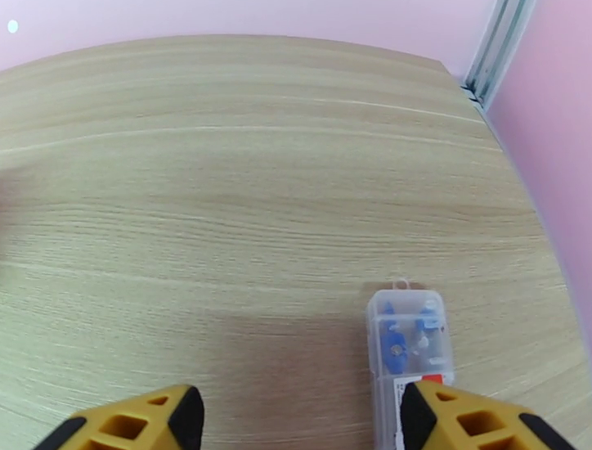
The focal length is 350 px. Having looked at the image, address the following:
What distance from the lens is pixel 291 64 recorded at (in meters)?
0.327

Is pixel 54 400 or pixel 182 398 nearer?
pixel 182 398

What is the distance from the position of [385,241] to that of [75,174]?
0.728 ft

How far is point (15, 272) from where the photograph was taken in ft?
0.521

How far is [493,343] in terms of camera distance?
0.171 metres

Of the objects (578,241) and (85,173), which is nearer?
(85,173)

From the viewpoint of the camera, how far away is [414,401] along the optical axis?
80mm

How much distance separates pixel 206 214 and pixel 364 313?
108mm

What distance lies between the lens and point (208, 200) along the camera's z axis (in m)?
0.210

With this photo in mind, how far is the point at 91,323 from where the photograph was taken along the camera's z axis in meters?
0.152

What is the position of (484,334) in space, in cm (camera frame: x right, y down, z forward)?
(11.3, 6.5, 17.5)

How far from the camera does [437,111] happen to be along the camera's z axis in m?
0.309

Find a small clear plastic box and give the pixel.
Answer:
[410, 347]

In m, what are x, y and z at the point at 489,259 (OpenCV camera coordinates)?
(0.133, 0.023, 0.208)

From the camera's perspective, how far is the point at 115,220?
0.193 m

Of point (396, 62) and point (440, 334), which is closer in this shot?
point (440, 334)

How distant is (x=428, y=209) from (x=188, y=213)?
0.159 metres

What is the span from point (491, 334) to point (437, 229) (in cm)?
8.0
